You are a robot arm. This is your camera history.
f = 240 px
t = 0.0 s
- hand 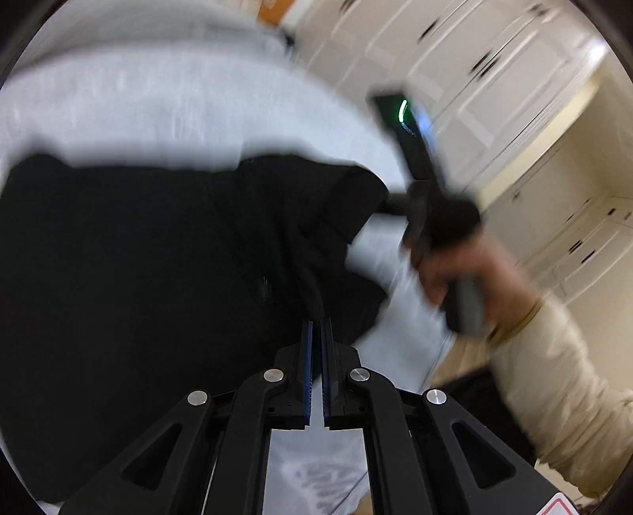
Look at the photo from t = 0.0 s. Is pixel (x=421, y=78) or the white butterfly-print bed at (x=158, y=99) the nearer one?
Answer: white butterfly-print bed at (x=158, y=99)
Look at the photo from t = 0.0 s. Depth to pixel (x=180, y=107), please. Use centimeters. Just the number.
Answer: 24.2
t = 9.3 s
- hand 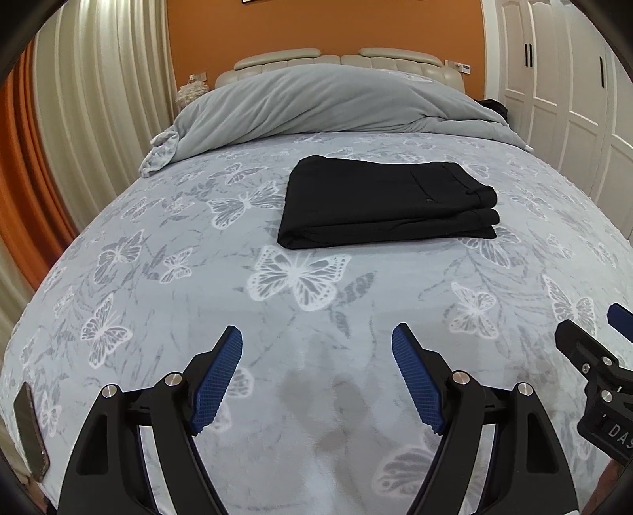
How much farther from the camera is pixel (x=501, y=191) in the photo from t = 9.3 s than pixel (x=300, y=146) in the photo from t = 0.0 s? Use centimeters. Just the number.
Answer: 6.6
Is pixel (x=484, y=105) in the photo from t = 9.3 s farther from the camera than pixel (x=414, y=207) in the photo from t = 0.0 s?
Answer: Yes.
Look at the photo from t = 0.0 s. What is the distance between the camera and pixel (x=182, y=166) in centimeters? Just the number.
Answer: 18.6
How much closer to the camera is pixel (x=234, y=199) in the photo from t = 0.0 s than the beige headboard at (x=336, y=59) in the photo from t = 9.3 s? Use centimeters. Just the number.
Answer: 104.1
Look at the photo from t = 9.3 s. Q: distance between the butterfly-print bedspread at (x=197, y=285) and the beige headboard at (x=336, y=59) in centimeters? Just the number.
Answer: 174.2
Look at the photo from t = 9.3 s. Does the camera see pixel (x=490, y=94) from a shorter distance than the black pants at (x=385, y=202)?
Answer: No.
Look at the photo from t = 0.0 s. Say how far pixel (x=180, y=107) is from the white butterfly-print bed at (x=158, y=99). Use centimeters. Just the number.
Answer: 4.5
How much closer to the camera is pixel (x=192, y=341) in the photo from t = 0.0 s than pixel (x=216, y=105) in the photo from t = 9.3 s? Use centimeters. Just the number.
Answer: 53.7
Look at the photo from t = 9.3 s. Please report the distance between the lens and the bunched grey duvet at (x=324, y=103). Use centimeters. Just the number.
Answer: 67.1
